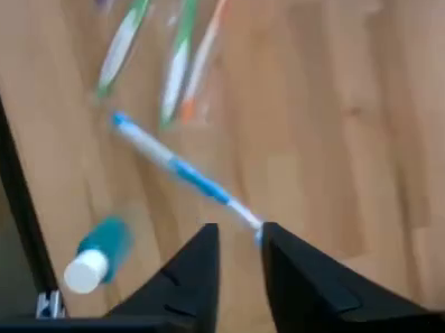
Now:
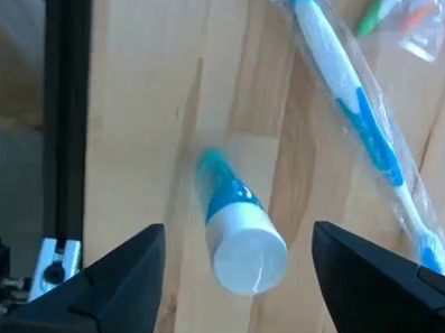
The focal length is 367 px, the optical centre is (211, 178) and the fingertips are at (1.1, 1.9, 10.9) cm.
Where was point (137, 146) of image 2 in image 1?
[69, 227]
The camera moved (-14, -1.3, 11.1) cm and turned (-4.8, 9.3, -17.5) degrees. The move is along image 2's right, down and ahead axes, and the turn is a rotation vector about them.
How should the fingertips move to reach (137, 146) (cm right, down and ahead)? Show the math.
Same point in image 1: (69, 227)
Lens distortion: small
Corrected for the turn = (69, 227) rotated by (4.8, -9.3, 17.5) degrees = (-8, 141)
Parallax in x = -8 - 137 = -145 px
Pixels from centre = -8 - 211 = -219 px
Depth = (focal length * move right - pixels from centre * move ahead) / parallax = (367 * (-14) - (-219) * 11.1) / (-145) = (-5138 - (-2430.9)) / (-145) = -2707.1 / (-145) = 18.7 cm
Right of the camera = (x - centre x) * depth / focal length = (137 - 211) * 18.7 / 367 = -3.8 cm
Down from the camera = (y - centre y) * depth / focal length = (146 - 178) * 18.7 / 367 = -1.6 cm
Offset = (right, down, depth) - fingertips = (-3.8, -1.6, 18.7) - (1.1, 1.9, 10.9) = (-4.9, -3.5, 7.8) cm
Between the fingers? no
